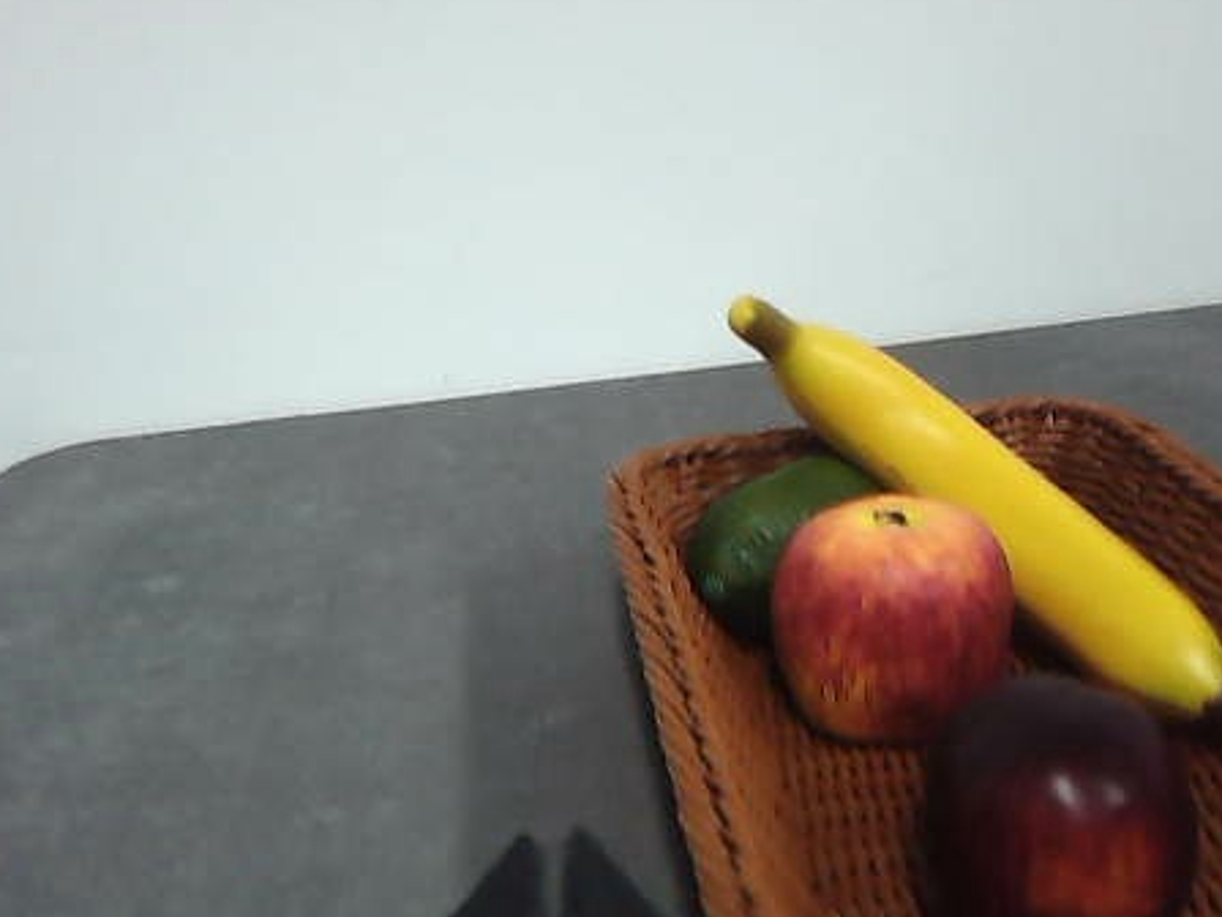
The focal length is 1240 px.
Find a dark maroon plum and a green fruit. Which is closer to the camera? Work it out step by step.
Dark maroon plum: pixel (1056, 822), depth ~ 27.2 cm
Green fruit: pixel (767, 528), depth ~ 40.9 cm
Depths: 27.2 < 40.9
Answer: dark maroon plum
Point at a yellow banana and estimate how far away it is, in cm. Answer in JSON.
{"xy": [991, 498], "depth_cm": 39.8}
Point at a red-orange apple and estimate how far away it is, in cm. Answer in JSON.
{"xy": [887, 612], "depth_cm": 34.1}
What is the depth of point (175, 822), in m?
0.39
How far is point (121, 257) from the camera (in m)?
0.69
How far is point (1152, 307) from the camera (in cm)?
76.3
